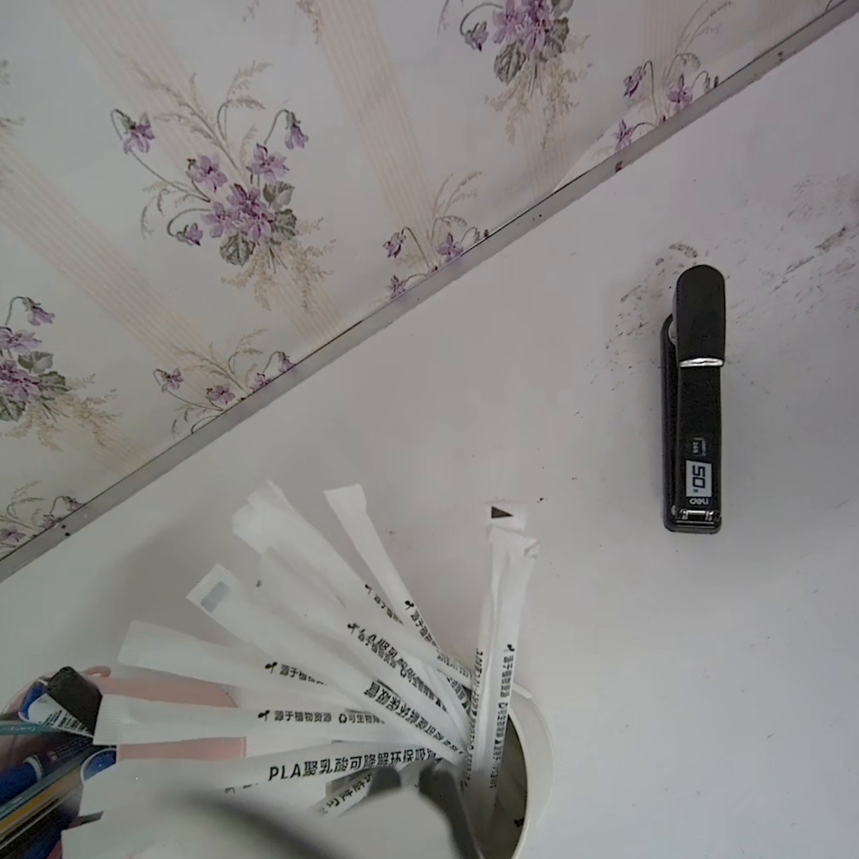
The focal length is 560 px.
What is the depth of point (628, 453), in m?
0.378
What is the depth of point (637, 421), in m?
0.384
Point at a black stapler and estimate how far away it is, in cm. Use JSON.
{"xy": [695, 326], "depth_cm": 33.5}
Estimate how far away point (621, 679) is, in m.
0.333
